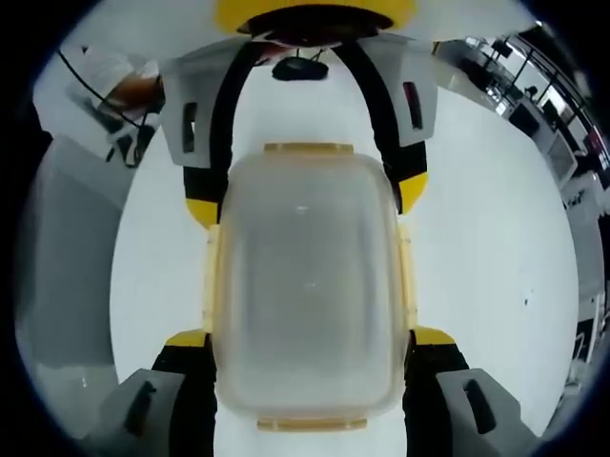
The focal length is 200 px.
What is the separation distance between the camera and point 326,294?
14.2 centimetres

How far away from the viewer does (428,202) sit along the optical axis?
201 mm

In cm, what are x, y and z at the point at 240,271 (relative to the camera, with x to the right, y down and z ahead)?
(-4.9, 2.9, 14.3)

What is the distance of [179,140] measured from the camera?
0.246ft

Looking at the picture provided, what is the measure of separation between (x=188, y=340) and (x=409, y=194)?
0.469 ft

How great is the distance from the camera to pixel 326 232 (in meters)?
0.156

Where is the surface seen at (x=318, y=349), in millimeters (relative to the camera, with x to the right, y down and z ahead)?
(8, 83, 127)

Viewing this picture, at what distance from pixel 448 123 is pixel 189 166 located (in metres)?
0.401

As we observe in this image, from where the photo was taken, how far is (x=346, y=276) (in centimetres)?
14.5

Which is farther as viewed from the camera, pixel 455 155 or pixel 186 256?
pixel 455 155

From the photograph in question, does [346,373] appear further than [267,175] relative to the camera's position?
No

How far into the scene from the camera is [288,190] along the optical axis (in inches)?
6.33

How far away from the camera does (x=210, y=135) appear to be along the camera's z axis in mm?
76

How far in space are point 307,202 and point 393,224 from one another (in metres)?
0.070

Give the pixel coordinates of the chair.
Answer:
(57,277)

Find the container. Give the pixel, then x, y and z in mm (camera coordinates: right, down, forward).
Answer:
[305, 286], at (-1, 38, 144)

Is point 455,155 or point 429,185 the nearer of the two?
point 429,185

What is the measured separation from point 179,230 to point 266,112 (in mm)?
194

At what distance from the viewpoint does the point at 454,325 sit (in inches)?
6.08
